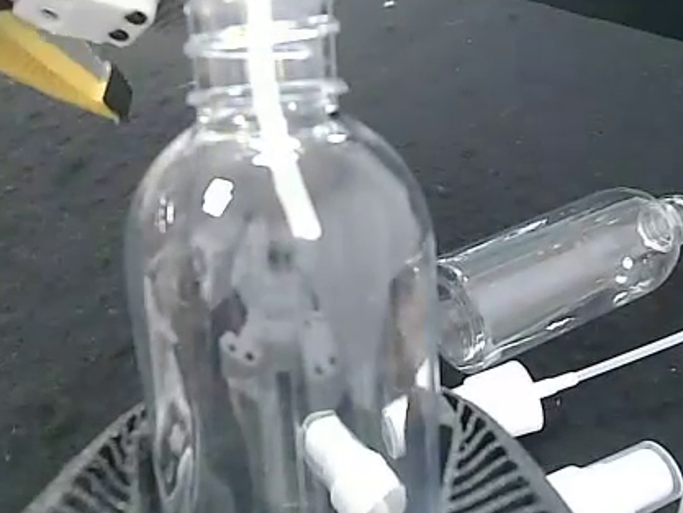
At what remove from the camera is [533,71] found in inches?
16.12

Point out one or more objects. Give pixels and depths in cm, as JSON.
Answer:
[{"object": "upright bottle", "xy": [277, 325], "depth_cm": 12.4}]

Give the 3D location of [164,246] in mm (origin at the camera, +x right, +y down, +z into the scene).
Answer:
(-31, -2, 128)

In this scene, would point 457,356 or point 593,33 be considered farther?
point 593,33

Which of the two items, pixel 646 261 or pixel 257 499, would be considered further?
pixel 646 261

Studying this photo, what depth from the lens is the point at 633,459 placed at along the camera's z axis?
21.9 centimetres

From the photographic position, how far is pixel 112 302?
0.29 m

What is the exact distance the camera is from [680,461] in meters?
0.23

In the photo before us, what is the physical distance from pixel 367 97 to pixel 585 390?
0.20 m

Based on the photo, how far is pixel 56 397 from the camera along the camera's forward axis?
259 mm

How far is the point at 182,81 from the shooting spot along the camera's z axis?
1.376 feet

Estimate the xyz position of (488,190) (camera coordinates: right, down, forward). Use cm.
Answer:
(6.5, -2.9, 33.3)

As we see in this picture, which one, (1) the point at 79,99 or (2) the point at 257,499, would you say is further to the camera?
(1) the point at 79,99

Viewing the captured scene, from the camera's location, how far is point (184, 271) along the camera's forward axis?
126 mm

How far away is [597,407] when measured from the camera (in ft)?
0.81

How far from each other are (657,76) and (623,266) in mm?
178

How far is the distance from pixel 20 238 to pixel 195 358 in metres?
0.23

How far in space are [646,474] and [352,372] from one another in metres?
0.13
